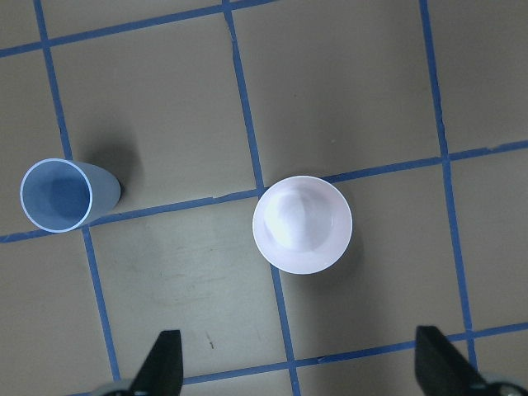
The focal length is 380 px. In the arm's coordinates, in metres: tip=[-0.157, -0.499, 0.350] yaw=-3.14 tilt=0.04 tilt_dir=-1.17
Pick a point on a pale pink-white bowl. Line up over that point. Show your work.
Pale pink-white bowl: pixel (303, 223)
Going straight down, the gripper lands at: (281, 222)
Offset right in the picture: about 0.028 m
Offset up in the picture: about -0.001 m
Picture right, in the arm's axes = (cos(yaw), sin(yaw)) = (cos(-3.14), sin(-3.14)) = (-1.000, -0.002)
Picture up, in the arm's axes = (-sin(yaw), cos(yaw)) = (0.002, -1.000)
Move = offset right * picture right + offset up * picture up = 0.028 * (-1.000, -0.002) + (-0.001) * (0.002, -1.000) = (-0.028, 0.001) m
Target = tip + move = (-0.157, -0.499) + (-0.028, 0.001) = (-0.185, -0.498) m
Distance to move = sqrt((-0.028)^2 + 0.001^2) = 0.028 m
Lined up to begin with (within 0.02 m)? 0.028 >= 0.02, so no
